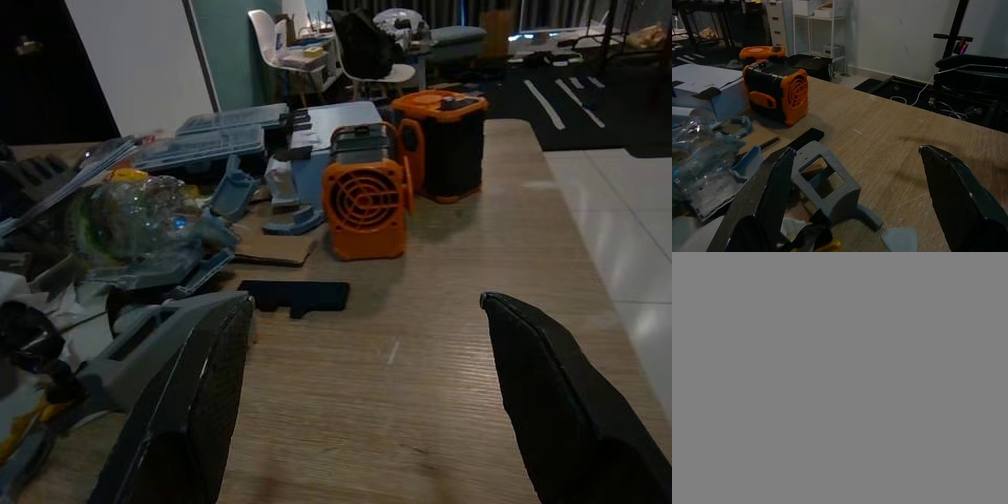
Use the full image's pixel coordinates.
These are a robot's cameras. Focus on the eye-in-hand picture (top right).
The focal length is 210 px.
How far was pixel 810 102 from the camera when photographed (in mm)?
419

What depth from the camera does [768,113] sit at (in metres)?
0.356

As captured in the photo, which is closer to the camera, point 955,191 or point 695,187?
point 955,191

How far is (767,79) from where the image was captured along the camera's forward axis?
1.052 ft

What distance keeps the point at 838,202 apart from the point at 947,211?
0.393 feet

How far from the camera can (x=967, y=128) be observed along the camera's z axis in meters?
0.353

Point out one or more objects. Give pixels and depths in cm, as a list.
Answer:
- grey printed bracket (829, 184): 25.1 cm

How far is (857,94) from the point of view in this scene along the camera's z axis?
459 millimetres

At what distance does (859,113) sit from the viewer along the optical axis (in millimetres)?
381

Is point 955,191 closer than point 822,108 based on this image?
Yes

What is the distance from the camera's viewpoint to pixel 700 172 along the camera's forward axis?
0.680 ft

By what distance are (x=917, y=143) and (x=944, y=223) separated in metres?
0.240

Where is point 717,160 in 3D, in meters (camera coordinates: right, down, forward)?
(-0.131, 0.036, 0.219)

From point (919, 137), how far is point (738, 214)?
0.304 meters

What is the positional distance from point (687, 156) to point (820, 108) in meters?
0.231

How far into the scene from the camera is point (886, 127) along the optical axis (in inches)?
13.59

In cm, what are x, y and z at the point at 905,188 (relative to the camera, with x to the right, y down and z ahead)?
(7.3, 7.1, 24.1)

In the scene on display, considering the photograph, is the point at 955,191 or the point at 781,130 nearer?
the point at 955,191
